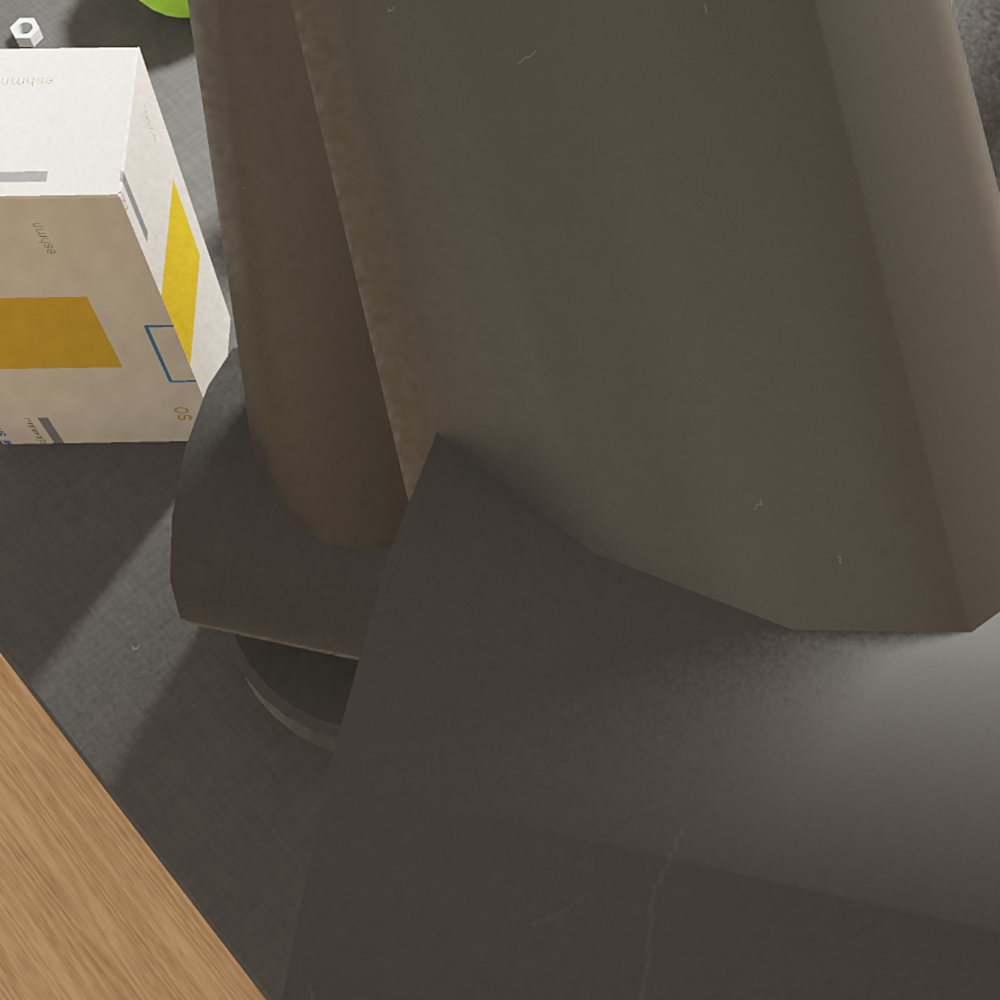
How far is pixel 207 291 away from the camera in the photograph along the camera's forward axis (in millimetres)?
553

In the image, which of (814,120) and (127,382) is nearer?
(814,120)

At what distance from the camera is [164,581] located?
1.804 feet

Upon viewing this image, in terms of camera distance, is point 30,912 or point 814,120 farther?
point 30,912

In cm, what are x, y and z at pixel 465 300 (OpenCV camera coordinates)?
(-0.4, -2.2, 14.1)

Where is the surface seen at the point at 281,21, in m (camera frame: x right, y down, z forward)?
(-0.045, -0.099, 0.269)

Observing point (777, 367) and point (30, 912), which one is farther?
point (30, 912)

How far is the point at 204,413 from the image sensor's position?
0.424 metres

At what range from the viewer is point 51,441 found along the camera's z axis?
0.574 m

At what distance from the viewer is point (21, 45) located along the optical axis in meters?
0.671

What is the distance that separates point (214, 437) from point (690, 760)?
32.1 centimetres

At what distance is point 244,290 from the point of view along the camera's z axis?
348 mm

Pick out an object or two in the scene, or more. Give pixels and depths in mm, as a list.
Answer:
- nut (24, 28): 674 mm

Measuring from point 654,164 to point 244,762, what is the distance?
0.429m

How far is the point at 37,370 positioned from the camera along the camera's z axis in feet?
1.701

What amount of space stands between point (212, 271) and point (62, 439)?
100mm

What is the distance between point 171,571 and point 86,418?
157 mm

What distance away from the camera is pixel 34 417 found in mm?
554
